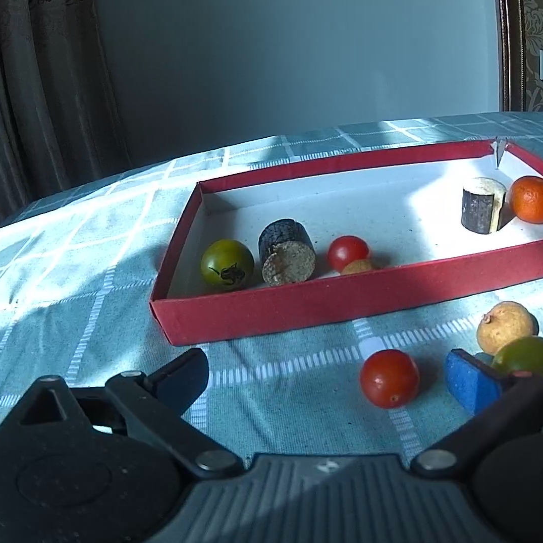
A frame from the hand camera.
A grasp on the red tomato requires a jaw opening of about 0.03 m.
